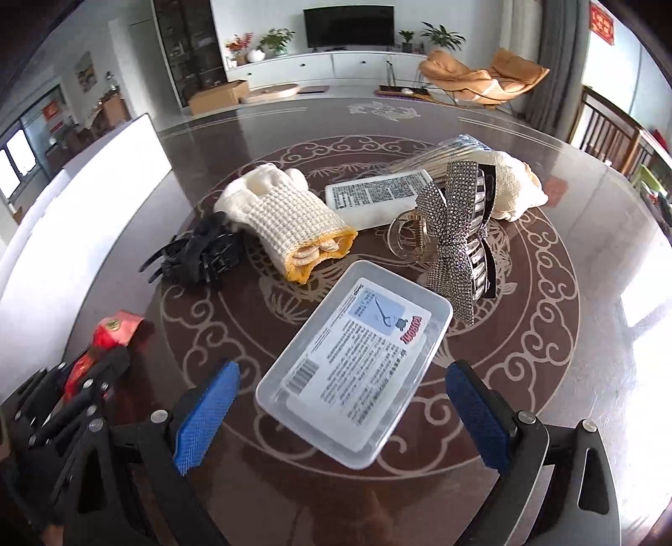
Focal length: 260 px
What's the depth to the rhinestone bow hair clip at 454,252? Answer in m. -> It's 0.125m away.
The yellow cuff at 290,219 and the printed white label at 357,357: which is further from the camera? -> The yellow cuff sits farther back.
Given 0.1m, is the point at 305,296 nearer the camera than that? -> No
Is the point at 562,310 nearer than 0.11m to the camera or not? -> No
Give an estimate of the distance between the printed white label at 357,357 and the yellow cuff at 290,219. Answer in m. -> Around 0.093m, point to point.
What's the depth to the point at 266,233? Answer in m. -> Around 0.153m.
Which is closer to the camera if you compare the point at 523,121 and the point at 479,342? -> I'd say the point at 479,342.
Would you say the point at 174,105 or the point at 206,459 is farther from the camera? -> The point at 174,105 is farther.
